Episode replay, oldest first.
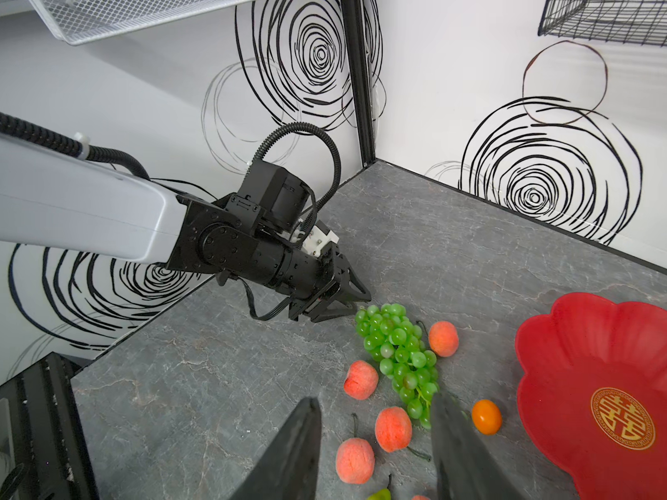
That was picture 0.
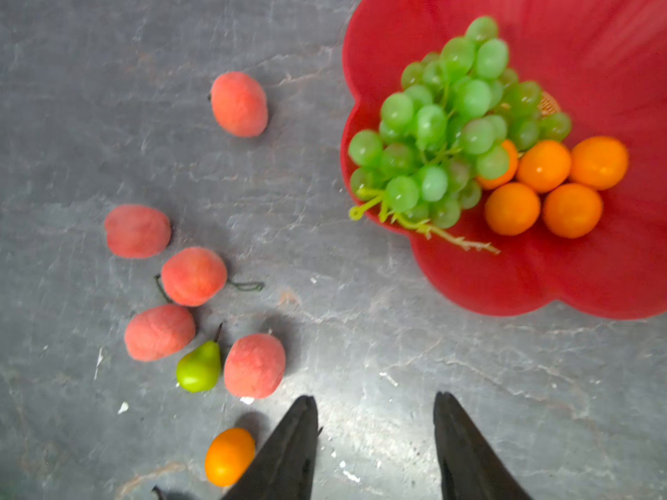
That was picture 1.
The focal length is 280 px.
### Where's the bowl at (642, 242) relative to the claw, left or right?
Right

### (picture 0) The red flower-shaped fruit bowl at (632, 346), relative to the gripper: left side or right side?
Right

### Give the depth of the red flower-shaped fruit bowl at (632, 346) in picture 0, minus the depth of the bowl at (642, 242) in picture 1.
194 mm

